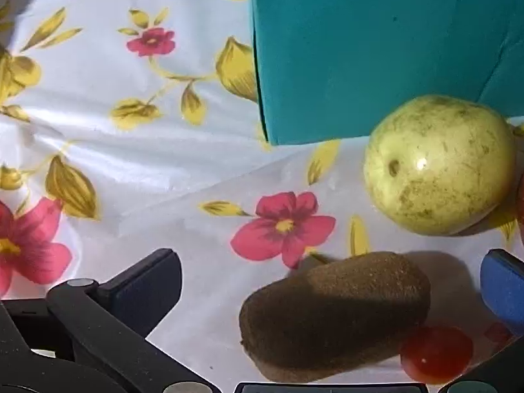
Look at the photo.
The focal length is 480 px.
(1) Measure the width of the apple located at column 441, row 155 from the image. Report lengths in inches.
Solution: The apple located at column 441, row 155 is approximately 2.4 inches in width.
(2) Estimate the camera's range to the apple located at column 441, row 155. Report lengths in inches.
Solution: Looking through the camera, the apple located at column 441, row 155 is about 6.8 inches away.
